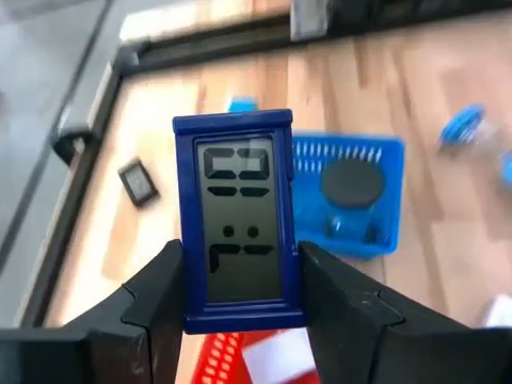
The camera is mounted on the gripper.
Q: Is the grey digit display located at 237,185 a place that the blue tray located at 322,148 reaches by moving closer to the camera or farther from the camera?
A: closer
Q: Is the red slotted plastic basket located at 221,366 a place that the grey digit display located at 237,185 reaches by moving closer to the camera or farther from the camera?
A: farther
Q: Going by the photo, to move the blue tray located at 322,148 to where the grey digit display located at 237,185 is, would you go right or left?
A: left
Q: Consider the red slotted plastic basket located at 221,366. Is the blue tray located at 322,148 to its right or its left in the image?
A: right
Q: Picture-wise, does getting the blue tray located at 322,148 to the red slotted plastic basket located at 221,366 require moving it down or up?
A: down
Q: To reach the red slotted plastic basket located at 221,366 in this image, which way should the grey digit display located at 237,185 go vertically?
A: down
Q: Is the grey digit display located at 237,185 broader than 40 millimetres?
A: no
